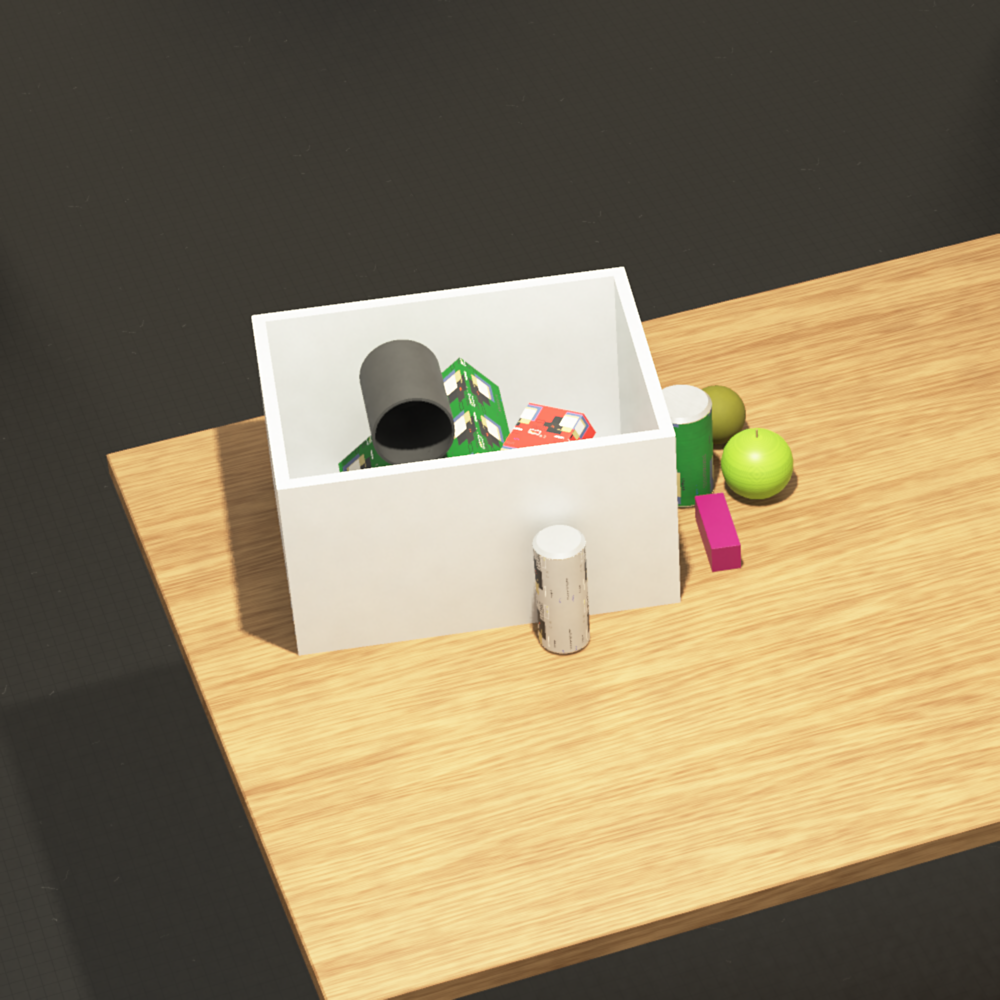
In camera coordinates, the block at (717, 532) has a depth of 3.47 m.
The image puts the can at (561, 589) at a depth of 3.32 m.
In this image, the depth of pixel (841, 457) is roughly 3.61 m.
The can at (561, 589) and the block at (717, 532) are 0.23 m apart.
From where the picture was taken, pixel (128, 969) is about 3.91 m away.
